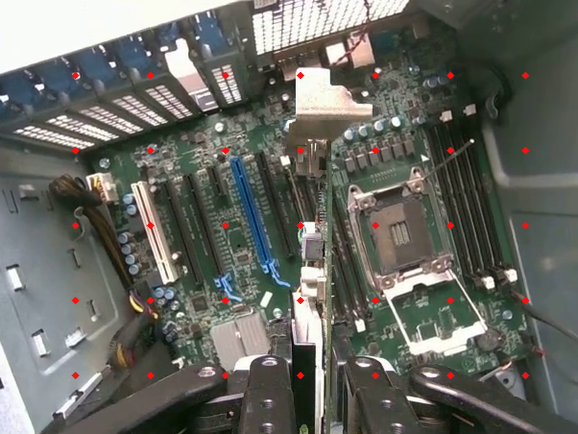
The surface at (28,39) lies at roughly 0.163 m from the camera.
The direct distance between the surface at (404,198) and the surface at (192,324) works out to 0.211 m.
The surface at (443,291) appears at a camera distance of 0.331 m.
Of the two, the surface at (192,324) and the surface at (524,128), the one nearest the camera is the surface at (524,128).
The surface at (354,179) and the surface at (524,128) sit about 0.130 m from each other.
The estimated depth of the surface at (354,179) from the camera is 0.322 m.
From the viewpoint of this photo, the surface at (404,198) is 0.323 m away.
